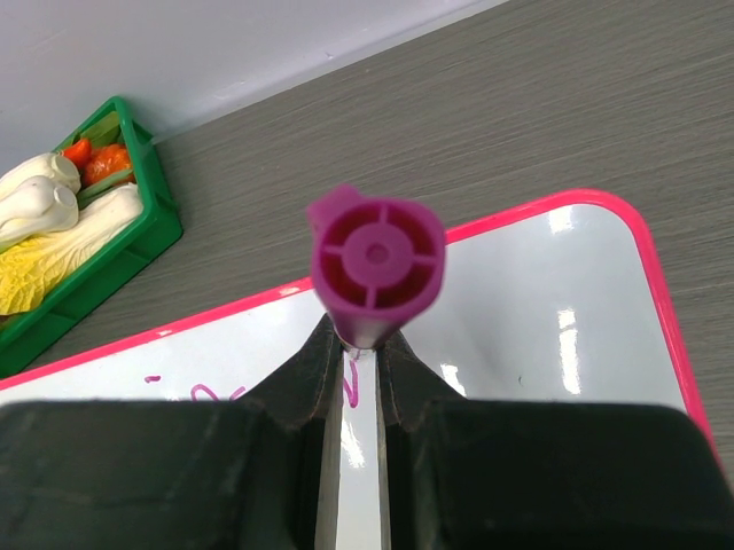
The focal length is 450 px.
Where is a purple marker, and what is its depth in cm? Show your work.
Position in the image: (379, 258)
Endpoints: (311, 270), (444, 260)
Apparent span = sqrt((444 - 311)^2 + (270 - 260)^2) = 133 px
True span: about 1.6 cm
Distance = focal length * true span / apparent span = 450 * 1.6 / 133 = 5.4 cm
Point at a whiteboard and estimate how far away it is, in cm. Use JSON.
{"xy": [552, 308], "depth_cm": 17.8}
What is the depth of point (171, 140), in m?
0.601
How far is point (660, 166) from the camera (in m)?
0.330
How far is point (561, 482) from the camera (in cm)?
3.1
